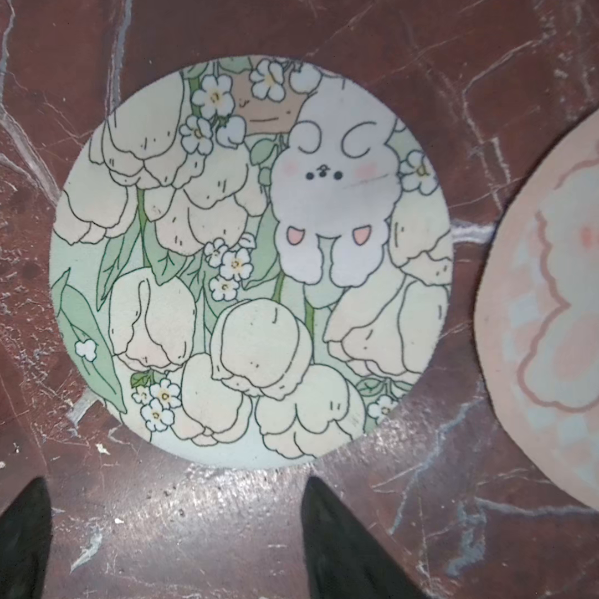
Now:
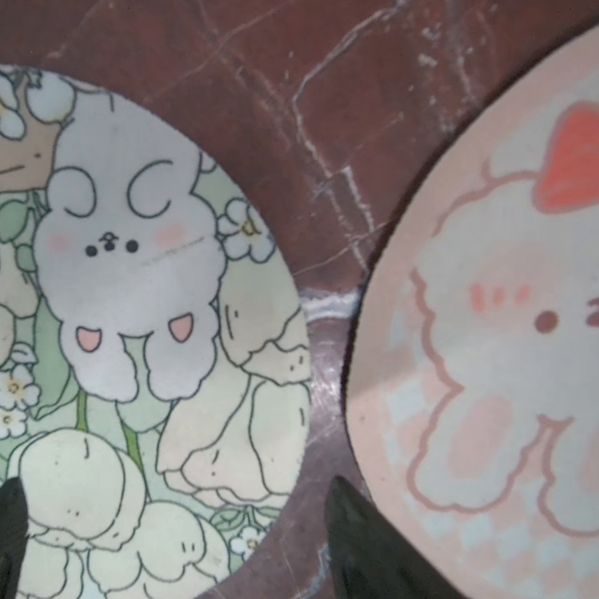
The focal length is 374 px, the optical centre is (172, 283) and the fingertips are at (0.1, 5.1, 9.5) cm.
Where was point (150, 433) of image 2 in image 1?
[324, 310]
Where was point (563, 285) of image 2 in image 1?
out of view
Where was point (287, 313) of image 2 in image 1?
[439, 233]
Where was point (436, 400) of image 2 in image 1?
[547, 312]
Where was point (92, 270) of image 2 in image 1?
[308, 188]
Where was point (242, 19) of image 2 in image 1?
[435, 41]
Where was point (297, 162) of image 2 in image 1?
[460, 131]
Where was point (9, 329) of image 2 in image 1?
[242, 223]
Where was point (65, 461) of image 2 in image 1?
[258, 323]
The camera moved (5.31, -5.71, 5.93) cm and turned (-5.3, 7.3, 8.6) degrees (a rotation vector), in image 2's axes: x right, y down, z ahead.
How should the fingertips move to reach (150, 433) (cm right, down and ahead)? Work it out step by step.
Match in image 1: (324, 310)
Lens distortion: small
Corrected for the turn = (324, 310) rotated by (5.3, -7.3, -8.6) degrees = (271, 256)
Disparity in y = 256 − 433 = -177 px
Pixels from centre = 256 − 283 = -27 px
Depth = (focal length × move down − pixels from centre × move ahead) ÷ disparity = (374 × (-5.71) − (-27) × 5.93) ÷ (-177) = (-2135.54 − (-160.11)) ÷ (-177) = -1975.43 ÷ (-177) = 11.2 cm
Right of the camera ≈ -0.7 cm
Down from the camera ≈ 4.2 cm
Offset = (right, down, depth) − fingertips = (-0.7, 4.2, 11.2) − (0.1, 5.1, 9.5) = (-0.8, -0.9, 1.7) cm
Between the fingers? no
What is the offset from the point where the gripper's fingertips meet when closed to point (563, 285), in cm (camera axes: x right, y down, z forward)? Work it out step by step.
Match in image 1: out of view, so can't triangulate
Estimated depth ≈ 9.9 cm
Right of the camera = (x − centre x) × depth ÷ focal length = (563 − 172) × 9.9 ÷ 374 = 10.3 cm
Down from the camera = (y − centre y) × depth ÷ focal length = (285 − 283) × 9.9 ÷ 374 = 0.1 cm
Offset = (right, down, depth) − fingertips = (10.3, 0.1, 9.9) − (0.1, 5.1, 9.5) = (10.2, -5.0, 0.4) cm
Between the fingers? no
